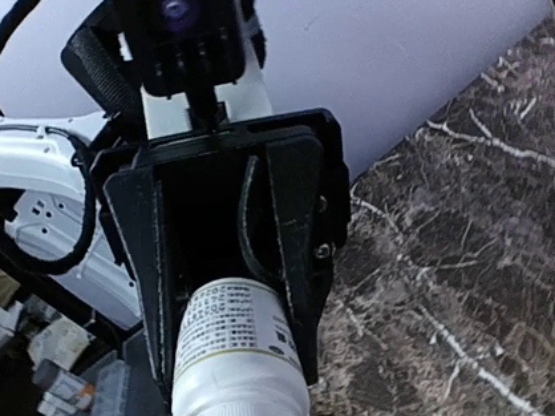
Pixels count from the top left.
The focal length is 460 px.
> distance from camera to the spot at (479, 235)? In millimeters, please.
465 mm.
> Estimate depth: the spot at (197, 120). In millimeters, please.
173 mm.
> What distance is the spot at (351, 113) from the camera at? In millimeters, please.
678 mm.
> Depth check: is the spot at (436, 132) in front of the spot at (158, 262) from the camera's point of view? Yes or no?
No.
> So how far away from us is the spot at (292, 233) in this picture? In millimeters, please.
135 mm.
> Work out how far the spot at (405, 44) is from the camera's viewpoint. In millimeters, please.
646 mm.
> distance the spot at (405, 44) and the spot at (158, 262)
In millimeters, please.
622 mm.
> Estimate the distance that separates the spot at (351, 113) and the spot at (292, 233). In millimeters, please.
573 mm.
